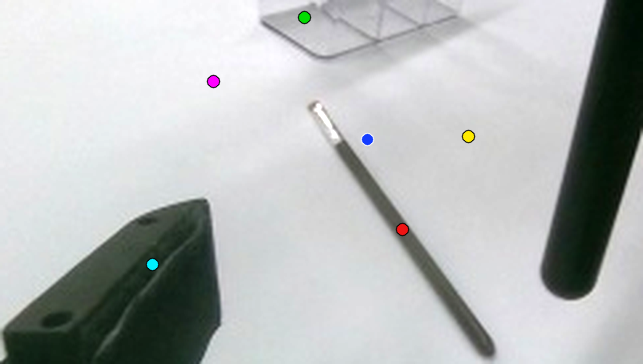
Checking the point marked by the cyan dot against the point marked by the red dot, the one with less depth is the point marked by the cyan dot.
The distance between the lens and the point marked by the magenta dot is 28.8 centimeters.
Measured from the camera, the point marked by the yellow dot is 27.4 centimeters away.
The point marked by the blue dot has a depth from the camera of 26.4 centimeters.
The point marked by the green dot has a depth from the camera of 31.9 centimeters.
